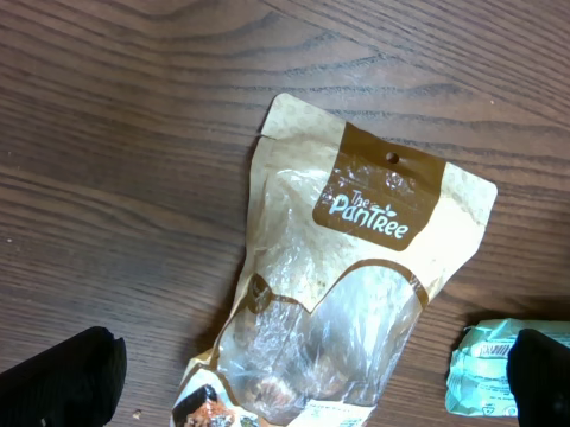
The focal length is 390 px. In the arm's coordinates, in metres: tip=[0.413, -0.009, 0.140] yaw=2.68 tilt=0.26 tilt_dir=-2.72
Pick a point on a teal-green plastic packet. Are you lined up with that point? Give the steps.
Teal-green plastic packet: at (480, 396)
Where the gripper would land: (265, 222)
Gap right in the picture ≈ 0.151 m
Gap up in the picture ≈ -0.138 m
Picture right, in the arm's axes = (cos(yaw), sin(yaw)) = (cos(2.68), sin(2.68)) = (-0.895, 0.445)
Picture up, in the arm's axes = (-sin(yaw), cos(yaw)) = (-0.445, -0.895)
Move = gap right × picture right + gap up × picture up = 0.151 × (-0.895, 0.445) + (-0.138) × (-0.445, -0.895) = (-0.074, 0.191) m
Goal = tip + move = (0.413, -0.009) + (-0.074, 0.191) = (0.339, 0.182) m
Length of the move = √((-0.074)² + 0.191²) = 0.205 m
Lined up (within 0.02 m)? 0.205 ≥ 0.02, so no
